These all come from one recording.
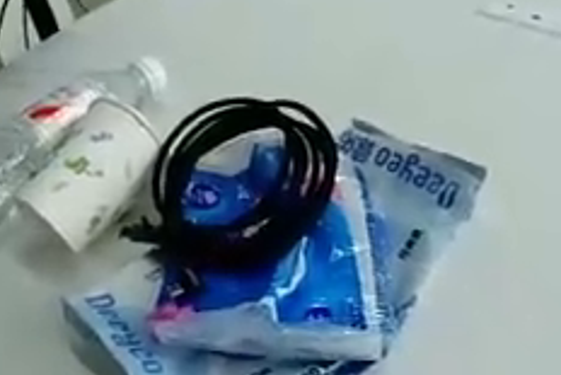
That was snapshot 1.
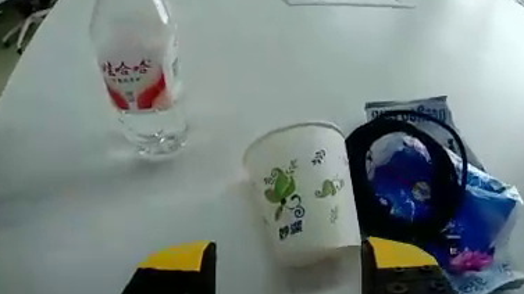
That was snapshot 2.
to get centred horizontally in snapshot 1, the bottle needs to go right.
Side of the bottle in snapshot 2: left.
